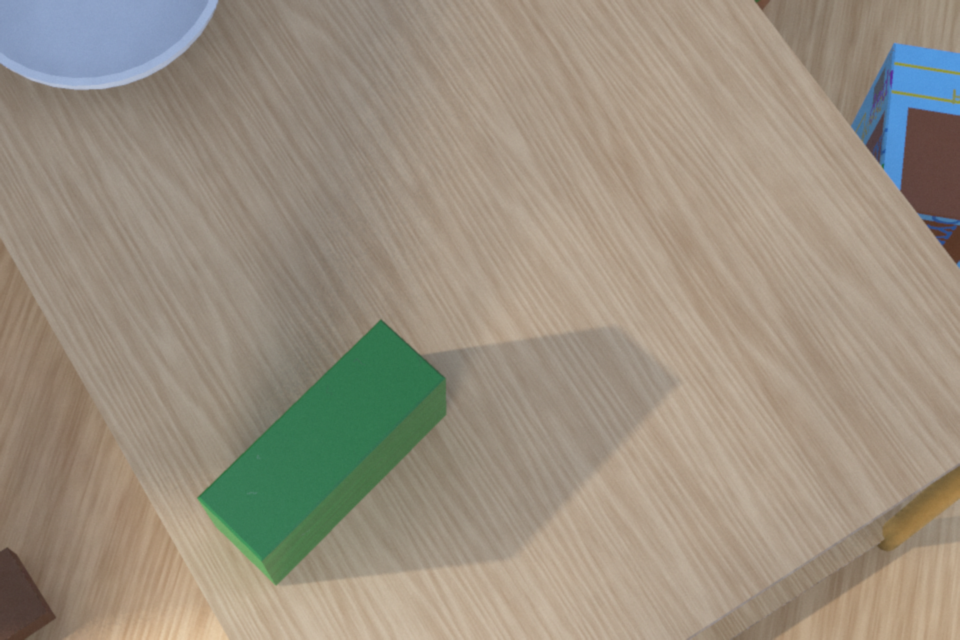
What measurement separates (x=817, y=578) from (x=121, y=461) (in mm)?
331

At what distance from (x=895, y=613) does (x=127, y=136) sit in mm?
418

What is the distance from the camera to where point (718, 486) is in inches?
21.23

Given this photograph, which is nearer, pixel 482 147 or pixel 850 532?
pixel 850 532

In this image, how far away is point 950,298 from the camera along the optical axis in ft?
1.845

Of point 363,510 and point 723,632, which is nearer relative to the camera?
point 363,510

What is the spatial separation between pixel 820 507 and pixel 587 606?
0.276 ft

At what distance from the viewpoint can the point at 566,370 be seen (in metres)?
0.552

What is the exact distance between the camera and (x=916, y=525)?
28.18 inches

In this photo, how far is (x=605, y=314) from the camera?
55.9 centimetres

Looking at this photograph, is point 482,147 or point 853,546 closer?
point 482,147

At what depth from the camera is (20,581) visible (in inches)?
29.16

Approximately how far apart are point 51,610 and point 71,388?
10.8cm

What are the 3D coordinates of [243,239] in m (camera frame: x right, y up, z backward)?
(-0.082, 0.028, -0.566)

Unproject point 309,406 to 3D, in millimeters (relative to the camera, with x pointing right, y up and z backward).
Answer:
(-52, -27, -502)

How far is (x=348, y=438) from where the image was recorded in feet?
1.635

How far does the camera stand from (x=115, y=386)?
54.8 centimetres

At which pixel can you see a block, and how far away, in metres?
[327,452], 0.497 metres
